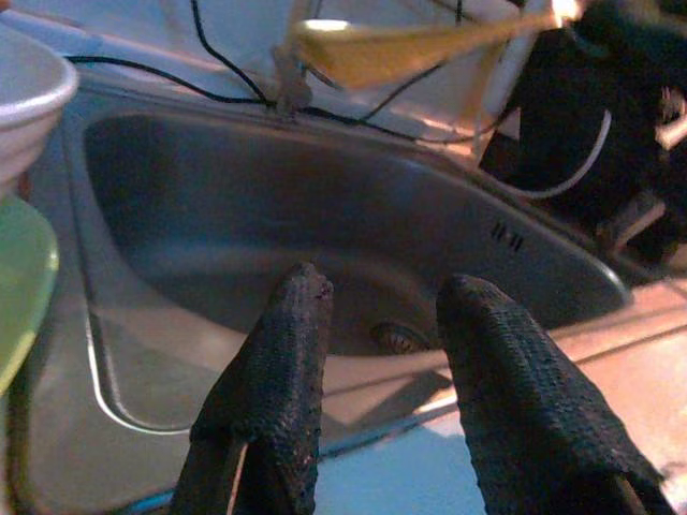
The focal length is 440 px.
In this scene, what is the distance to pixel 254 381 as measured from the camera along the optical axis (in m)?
0.066

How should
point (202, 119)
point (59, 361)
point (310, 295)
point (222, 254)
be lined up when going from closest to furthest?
point (310, 295), point (59, 361), point (202, 119), point (222, 254)

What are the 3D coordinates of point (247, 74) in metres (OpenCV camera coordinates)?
(-0.126, -0.231, 0.541)

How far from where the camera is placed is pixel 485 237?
0.587 meters

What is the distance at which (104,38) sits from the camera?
1.486 feet

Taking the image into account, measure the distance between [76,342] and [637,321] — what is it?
399 millimetres

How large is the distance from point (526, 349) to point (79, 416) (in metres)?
0.124

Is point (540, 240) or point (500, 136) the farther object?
point (500, 136)

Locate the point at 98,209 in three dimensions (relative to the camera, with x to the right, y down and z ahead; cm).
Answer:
(-13.8, -2.7, 23.7)

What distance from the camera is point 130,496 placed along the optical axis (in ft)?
0.363

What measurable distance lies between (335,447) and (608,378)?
200 mm

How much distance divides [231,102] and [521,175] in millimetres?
419

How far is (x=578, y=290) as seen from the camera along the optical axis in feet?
1.568

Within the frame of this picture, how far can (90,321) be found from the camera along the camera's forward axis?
15.8 centimetres

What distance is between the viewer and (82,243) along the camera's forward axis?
0.664 ft

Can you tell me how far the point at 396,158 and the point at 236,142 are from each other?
0.232 m

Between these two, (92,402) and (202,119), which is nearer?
(92,402)

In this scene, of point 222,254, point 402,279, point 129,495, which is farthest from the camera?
point 402,279

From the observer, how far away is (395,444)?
0.160 meters

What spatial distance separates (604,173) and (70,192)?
57.4cm

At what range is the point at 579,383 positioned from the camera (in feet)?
0.210

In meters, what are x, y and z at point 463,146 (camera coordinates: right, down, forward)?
(0.214, -0.206, 0.796)

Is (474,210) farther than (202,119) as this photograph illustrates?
Yes
